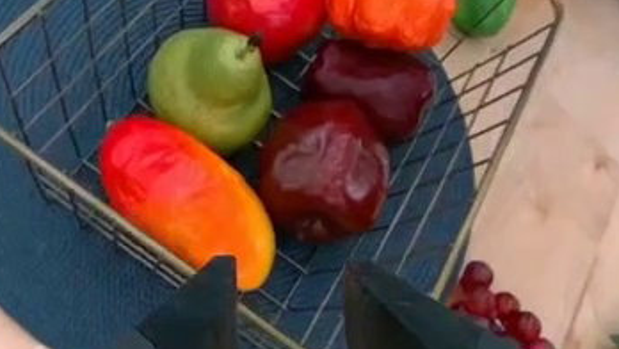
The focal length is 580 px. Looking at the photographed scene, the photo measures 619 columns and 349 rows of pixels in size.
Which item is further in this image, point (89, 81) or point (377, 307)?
point (89, 81)

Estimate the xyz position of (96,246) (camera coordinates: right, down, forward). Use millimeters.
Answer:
(-126, 43, 328)

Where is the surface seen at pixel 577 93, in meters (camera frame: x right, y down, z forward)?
(0.234, -0.071, 0.541)

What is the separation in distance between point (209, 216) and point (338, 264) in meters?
0.115

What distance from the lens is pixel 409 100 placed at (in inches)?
15.12

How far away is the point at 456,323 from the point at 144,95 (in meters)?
0.331

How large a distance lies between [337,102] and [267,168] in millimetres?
66

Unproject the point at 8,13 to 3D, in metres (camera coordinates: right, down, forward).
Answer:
(-0.200, -0.107, 0.362)

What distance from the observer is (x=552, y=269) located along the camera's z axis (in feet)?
1.488

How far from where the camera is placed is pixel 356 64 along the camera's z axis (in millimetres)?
381

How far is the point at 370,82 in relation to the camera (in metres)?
0.380

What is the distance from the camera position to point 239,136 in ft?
1.107

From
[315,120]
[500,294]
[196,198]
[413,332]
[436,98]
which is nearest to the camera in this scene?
[413,332]

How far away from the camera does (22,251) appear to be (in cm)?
31.0

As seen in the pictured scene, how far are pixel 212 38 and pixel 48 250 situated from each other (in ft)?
0.502

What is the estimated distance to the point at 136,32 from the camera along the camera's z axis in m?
0.391

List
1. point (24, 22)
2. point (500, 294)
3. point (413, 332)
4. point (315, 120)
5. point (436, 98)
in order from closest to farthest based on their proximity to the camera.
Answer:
point (413, 332) < point (24, 22) < point (315, 120) < point (500, 294) < point (436, 98)

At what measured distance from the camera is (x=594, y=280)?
1.528 ft

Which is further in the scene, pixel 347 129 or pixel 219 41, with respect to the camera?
pixel 347 129

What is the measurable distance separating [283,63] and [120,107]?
12.3 cm

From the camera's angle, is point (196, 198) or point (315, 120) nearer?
point (196, 198)

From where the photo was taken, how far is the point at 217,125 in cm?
32.8

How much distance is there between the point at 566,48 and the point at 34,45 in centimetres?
46.0
